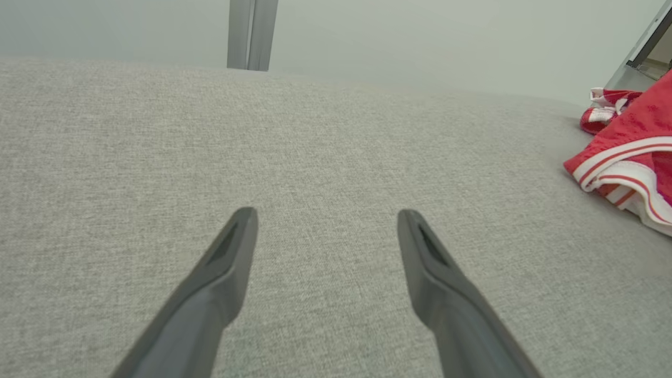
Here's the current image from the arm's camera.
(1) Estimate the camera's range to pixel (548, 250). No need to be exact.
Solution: 214 millimeters
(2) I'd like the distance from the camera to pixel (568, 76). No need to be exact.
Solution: 915 millimeters
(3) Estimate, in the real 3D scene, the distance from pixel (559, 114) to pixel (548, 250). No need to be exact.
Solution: 316 millimeters
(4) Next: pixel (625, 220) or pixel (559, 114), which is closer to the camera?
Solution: pixel (625, 220)
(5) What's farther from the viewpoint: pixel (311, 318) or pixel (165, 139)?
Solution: pixel (165, 139)
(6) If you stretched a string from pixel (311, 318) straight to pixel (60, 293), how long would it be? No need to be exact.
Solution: 95 millimeters
